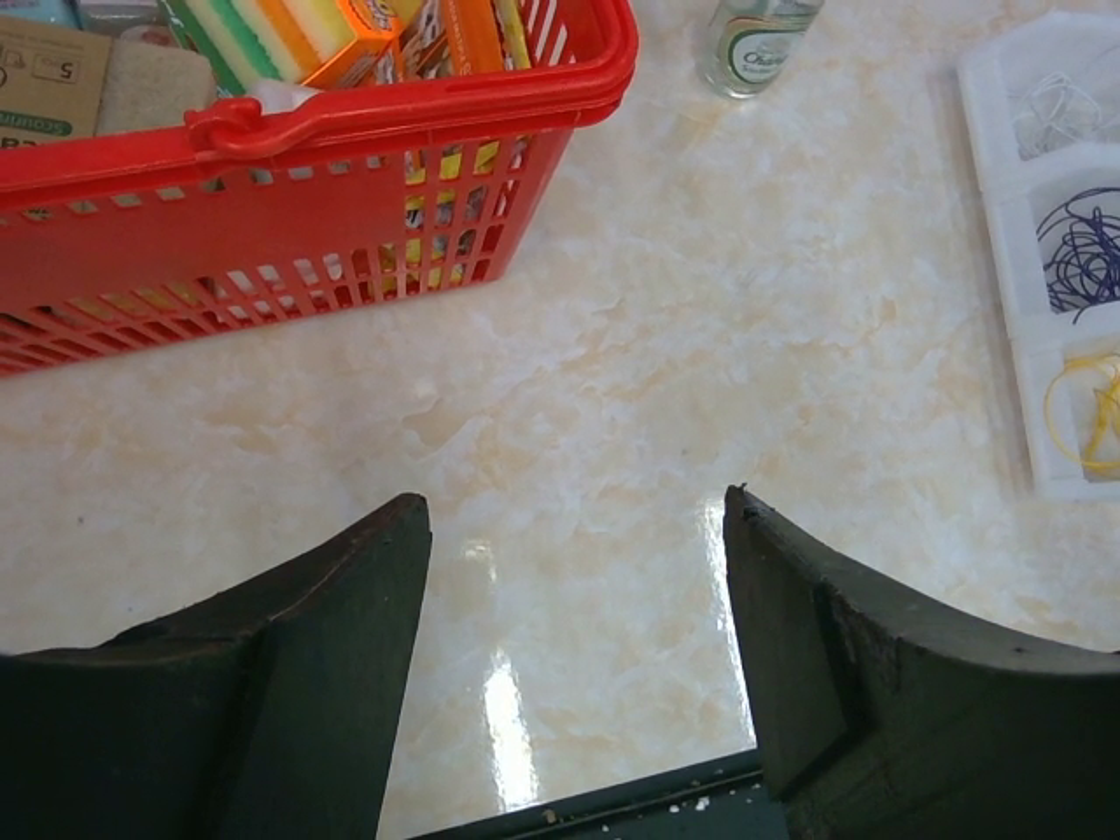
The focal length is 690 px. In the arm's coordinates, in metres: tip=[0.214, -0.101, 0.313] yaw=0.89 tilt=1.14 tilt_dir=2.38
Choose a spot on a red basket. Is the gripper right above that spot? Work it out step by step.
Red basket: pixel (238, 219)
Going straight down, the gripper lands at: (502, 570)
Error right in the image: about -0.125 m
Error up in the image: about 0.139 m
Image right, in the arm's axes = (cos(yaw), sin(yaw)) = (cos(0.89), sin(0.89)) = (0.629, 0.777)
Image up, in the arm's axes = (-sin(yaw), cos(yaw)) = (-0.777, 0.629)
Move = error right * image right + error up * image up = -0.125 * (0.629, 0.777) + 0.139 * (-0.777, 0.629) = (-0.187, -0.010) m
Goal = tip + move = (0.214, -0.101) + (-0.187, -0.010) = (0.027, -0.111) m
Distance to move = sqrt((-0.187)^2 + (-0.010)^2) = 0.187 m
Lined up (within 0.02 m)? 0.187 >= 0.02, so no
